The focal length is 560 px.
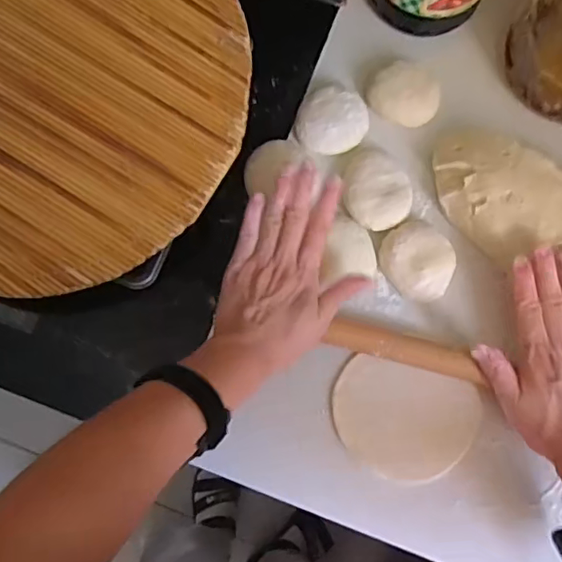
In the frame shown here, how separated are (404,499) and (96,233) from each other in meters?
0.367

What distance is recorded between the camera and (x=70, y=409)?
20.06 inches

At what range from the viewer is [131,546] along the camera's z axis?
41.91 inches

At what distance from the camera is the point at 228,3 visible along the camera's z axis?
1.756ft

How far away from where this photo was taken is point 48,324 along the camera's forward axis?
1.730 ft

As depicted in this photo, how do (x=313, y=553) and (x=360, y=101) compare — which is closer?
(x=360, y=101)

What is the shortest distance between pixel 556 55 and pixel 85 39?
41.9 cm

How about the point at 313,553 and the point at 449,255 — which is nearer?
the point at 449,255

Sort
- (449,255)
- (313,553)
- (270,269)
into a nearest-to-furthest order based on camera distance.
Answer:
(270,269)
(449,255)
(313,553)

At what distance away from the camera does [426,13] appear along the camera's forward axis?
55.3cm

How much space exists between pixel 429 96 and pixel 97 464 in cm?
44.7

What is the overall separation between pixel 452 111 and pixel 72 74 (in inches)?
14.97

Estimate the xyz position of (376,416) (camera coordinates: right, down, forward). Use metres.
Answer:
(0.088, 0.126, 0.513)

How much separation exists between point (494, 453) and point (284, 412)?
0.638ft

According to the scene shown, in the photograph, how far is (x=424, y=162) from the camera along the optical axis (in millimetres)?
572

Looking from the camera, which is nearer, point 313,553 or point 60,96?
point 60,96

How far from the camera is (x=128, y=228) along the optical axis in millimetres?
489

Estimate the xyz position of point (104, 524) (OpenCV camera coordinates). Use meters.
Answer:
(-0.103, 0.142, 0.313)

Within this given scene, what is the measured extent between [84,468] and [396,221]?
0.355m

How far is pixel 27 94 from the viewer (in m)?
0.507

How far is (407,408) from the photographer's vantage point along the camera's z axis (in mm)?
515

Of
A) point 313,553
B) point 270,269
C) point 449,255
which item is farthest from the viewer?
point 313,553

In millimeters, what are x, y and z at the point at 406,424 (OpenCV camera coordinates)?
(115, 133, 514)
